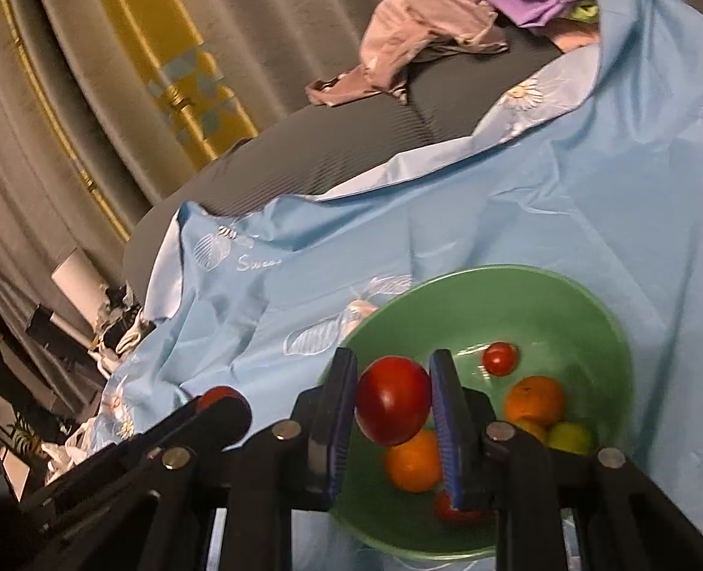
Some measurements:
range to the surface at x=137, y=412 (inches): 19.3
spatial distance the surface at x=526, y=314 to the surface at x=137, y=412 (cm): 56.0
